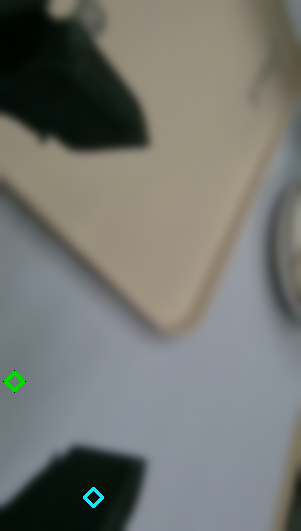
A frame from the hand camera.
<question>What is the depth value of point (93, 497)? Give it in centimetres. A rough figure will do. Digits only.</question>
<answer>8</answer>
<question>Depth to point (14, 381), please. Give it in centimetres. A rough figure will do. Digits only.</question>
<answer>16</answer>
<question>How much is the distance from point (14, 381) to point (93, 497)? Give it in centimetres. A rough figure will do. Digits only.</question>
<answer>10</answer>
